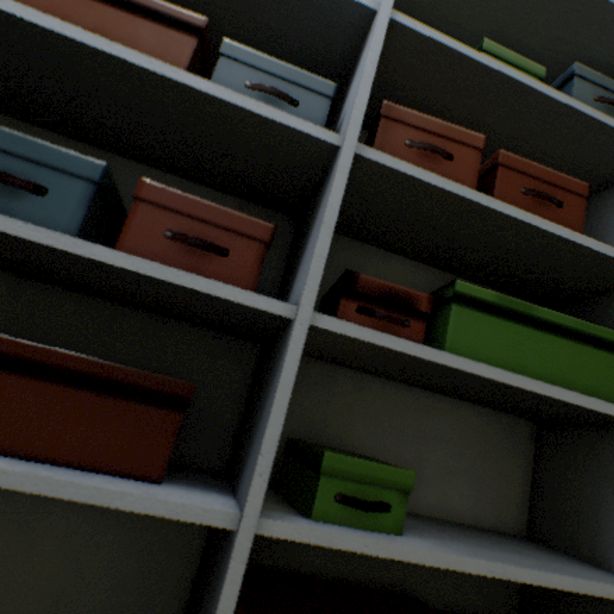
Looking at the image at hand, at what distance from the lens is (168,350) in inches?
36.9

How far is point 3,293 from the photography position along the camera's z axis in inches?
35.1

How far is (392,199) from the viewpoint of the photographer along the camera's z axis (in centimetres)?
86

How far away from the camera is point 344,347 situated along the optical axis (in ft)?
2.58

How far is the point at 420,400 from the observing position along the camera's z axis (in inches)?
41.0

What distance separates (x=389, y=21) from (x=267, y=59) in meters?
0.25

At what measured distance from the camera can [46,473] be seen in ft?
1.89

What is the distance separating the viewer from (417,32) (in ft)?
2.73

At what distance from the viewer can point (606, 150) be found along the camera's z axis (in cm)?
97

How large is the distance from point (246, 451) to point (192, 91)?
1.88 ft

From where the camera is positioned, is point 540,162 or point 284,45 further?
point 540,162

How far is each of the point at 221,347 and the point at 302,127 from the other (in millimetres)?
476

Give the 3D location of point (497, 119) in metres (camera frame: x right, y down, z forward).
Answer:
(0.44, -0.43, 0.98)

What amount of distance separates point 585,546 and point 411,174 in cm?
82

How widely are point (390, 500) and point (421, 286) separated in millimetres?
556

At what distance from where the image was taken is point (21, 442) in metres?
0.62

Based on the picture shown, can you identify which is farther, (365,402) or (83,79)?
(365,402)

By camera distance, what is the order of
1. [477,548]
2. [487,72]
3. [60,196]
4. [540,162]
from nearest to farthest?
[60,196] < [477,548] < [487,72] < [540,162]

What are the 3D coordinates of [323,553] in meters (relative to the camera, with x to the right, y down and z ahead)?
(0.04, 0.50, 0.93)

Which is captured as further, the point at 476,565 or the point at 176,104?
the point at 176,104

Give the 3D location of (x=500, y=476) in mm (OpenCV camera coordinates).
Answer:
(466, 405, 1051)

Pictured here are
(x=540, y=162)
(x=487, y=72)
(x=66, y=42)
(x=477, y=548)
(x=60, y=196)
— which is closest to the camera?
(x=60, y=196)

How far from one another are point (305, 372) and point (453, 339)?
0.35 metres
